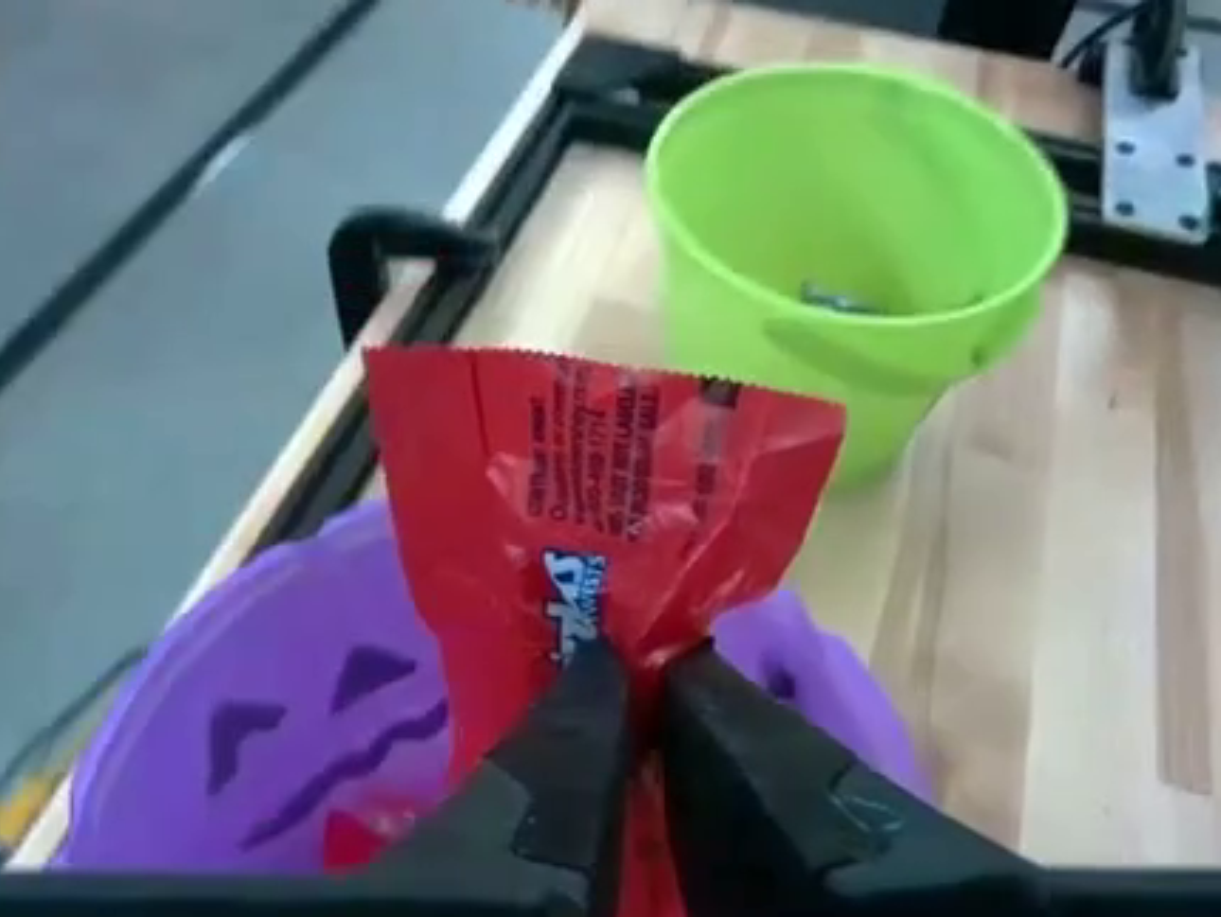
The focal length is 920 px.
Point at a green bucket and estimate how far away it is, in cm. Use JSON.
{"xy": [850, 188], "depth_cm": 39.7}
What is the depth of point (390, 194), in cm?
184.4
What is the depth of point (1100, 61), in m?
0.552
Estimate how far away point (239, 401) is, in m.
1.532
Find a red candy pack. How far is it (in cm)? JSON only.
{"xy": [603, 486], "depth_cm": 9.9}
